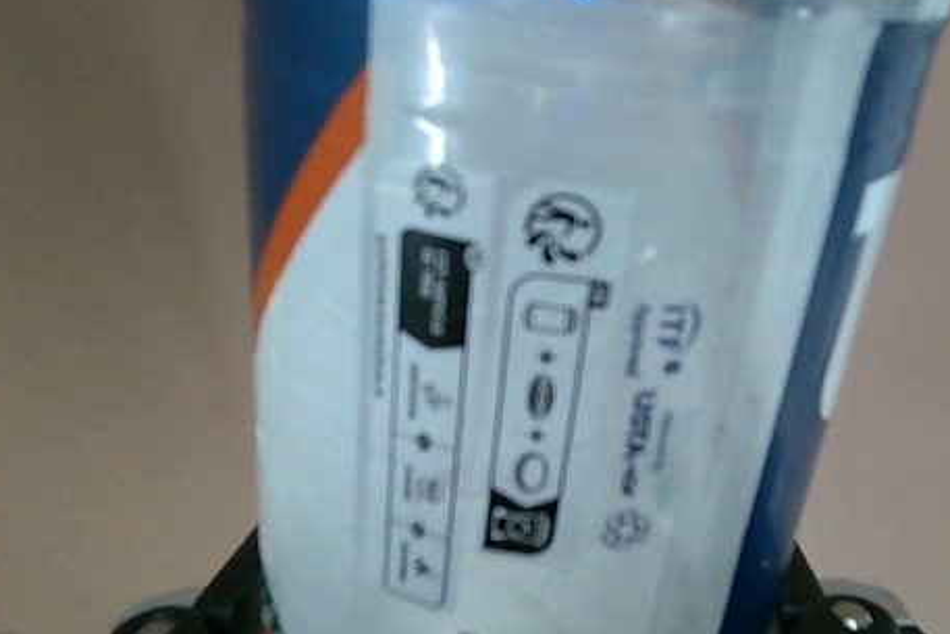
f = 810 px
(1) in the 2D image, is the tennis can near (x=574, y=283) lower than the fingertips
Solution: no
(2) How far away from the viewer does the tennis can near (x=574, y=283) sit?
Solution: approximately 7.7cm
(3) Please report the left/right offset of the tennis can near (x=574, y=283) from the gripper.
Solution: 1.0cm right
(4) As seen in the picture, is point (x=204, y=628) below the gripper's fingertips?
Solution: yes
